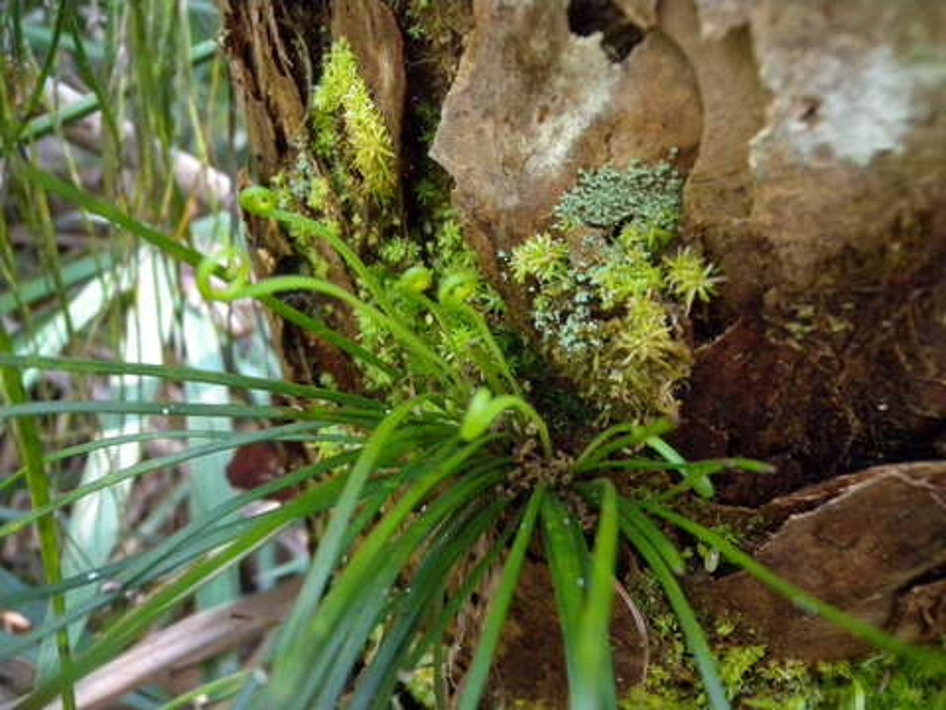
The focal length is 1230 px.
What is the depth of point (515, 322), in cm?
26.9
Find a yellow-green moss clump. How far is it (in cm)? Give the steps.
Location: (617, 288)
Endpoints: (609, 168), (625, 417)
Span in the image = √((625 - 609)² + (417 - 168)²) = 250 px
Physical span ≈ 5.0 cm
Depth = focal length · physical span / span in the image = 1230 · 5.0 / 250 = 24.6 cm
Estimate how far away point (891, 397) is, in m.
0.24
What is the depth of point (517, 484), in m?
0.26
